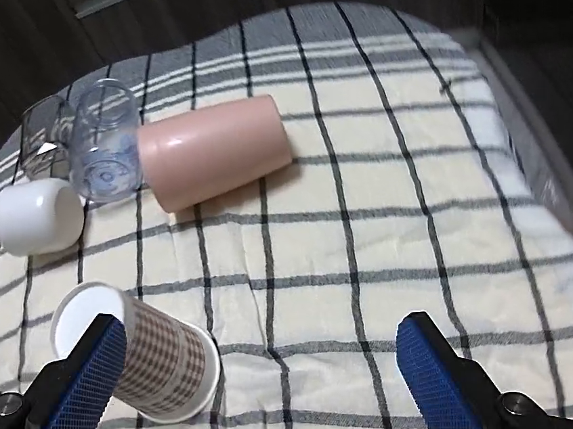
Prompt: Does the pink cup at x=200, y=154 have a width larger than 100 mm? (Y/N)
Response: N.

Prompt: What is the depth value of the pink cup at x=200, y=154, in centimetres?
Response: 29.3 cm.

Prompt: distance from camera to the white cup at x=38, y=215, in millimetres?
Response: 309 mm.

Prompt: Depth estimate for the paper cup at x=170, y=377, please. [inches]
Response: 8.4 in.

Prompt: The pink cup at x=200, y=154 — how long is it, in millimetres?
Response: 106 mm.

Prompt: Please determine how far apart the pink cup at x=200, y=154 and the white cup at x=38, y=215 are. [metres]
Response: 0.147 m.

